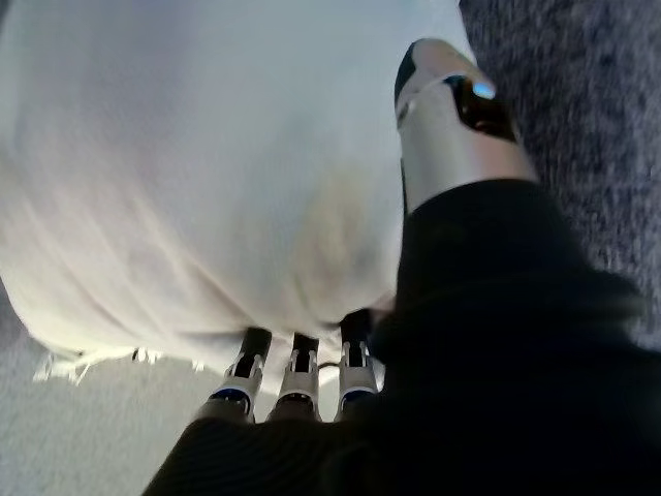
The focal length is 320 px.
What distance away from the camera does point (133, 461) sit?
27.2cm

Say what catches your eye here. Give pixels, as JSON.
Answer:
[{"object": "cushion", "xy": [186, 164]}]

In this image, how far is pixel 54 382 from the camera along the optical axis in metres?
0.249
